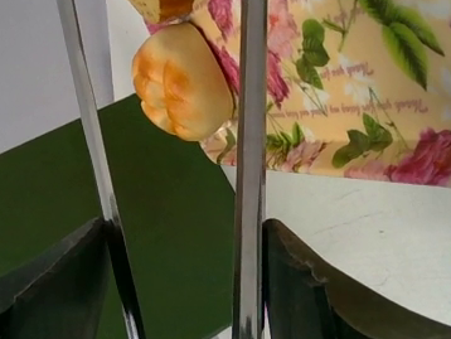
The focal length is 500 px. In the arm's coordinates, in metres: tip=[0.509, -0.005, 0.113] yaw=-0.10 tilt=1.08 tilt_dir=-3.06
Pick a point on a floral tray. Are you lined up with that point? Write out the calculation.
Floral tray: pixel (410, 71)
Where the gripper would land if lowered straight down: (424, 112)
Offset right in the image ≈ -0.012 m
Offset up in the image ≈ 0.010 m
Image right, in the arm's axes = (cos(yaw), sin(yaw)) = (cos(-0.10), sin(-0.10)) = (0.995, -0.100)
Image up, in the arm's axes = (-sin(yaw), cos(yaw)) = (0.100, 0.995)
Move = offset right × image right + offset up × image up = -0.012 × (0.995, -0.100) + 0.010 × (0.100, 0.995) = (-0.011, 0.011) m
New position = tip + move = (0.509, -0.005) + (-0.011, 0.011) = (0.498, 0.006) m
Distance to move = √((-0.011)² + 0.011²) = 0.016 m
Lined up (within 0.02 m)? 0.016 < 0.02, so yes
